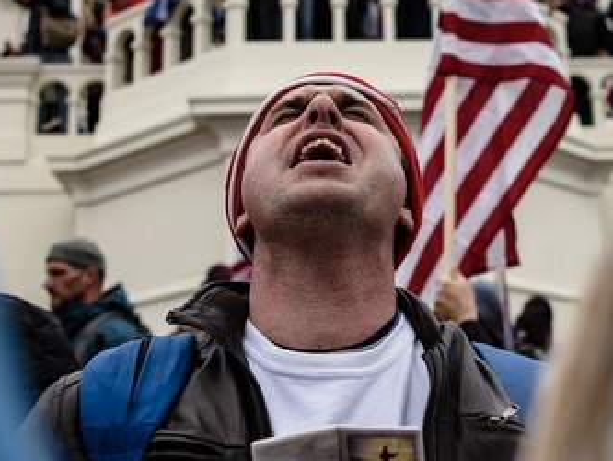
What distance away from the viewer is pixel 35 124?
1388cm

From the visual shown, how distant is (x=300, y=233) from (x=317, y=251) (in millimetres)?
50

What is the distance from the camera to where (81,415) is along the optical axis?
2015 millimetres

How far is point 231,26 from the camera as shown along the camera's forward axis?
12.1 meters

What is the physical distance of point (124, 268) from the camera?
1187cm

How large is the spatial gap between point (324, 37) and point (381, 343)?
34.0 ft

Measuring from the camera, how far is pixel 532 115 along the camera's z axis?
18.7ft

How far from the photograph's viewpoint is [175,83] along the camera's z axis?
40.8 ft

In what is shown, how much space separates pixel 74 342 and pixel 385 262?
313cm

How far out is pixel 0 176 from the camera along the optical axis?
13336 millimetres

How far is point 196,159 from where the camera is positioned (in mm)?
11442

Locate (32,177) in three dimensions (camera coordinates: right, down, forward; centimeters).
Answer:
(-318, -62, 1332)

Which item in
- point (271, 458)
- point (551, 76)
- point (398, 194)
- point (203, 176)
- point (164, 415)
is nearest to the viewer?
point (271, 458)

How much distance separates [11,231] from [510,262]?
8.32 metres

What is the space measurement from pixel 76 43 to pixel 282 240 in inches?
593

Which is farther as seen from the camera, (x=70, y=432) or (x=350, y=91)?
(x=350, y=91)

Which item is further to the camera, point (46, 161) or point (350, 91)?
point (46, 161)

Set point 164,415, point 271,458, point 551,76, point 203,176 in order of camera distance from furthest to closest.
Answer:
1. point 203,176
2. point 551,76
3. point 164,415
4. point 271,458

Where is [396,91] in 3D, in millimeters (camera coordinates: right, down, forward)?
(916, -1407, 11372)

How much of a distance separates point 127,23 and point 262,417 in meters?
12.4

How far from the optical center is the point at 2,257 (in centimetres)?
1302

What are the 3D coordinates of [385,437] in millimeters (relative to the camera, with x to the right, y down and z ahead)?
(119, 309, 1698)

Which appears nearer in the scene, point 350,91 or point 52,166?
point 350,91
